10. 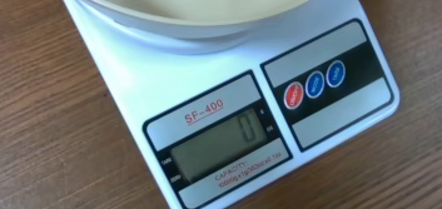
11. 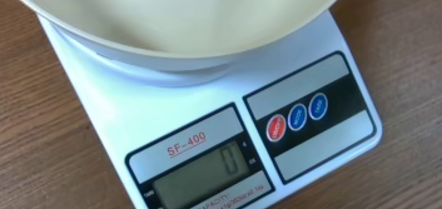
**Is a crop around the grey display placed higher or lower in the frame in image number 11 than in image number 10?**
lower

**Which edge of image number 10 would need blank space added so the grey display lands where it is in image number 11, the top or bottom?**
top

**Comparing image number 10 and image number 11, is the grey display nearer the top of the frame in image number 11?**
no

